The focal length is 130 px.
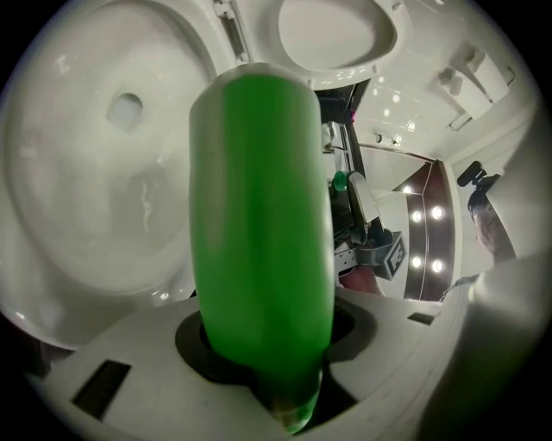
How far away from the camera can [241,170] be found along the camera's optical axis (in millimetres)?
47

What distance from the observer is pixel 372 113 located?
0.534m

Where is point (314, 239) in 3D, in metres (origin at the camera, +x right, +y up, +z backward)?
(0.016, -0.010, -0.051)

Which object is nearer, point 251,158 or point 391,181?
point 251,158

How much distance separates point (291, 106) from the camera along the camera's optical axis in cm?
4.8

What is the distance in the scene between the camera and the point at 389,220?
1.827 m

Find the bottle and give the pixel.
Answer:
[259,232]

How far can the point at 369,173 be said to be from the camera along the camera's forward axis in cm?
165.6

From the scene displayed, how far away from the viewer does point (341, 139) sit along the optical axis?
0.472 meters

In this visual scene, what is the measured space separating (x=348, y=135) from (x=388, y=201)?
7.180 ft

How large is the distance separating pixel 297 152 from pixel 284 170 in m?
0.011

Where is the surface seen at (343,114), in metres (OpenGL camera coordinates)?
(0.332, 0.487, -0.490)

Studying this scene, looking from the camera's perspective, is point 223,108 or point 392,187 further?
point 392,187

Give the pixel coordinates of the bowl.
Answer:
[85,172]

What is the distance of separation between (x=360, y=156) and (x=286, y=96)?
0.569 metres

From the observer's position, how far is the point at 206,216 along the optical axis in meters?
0.051

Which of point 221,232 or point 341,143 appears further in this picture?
point 341,143

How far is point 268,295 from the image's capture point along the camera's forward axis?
4.6 cm

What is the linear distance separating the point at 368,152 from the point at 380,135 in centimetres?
23.5
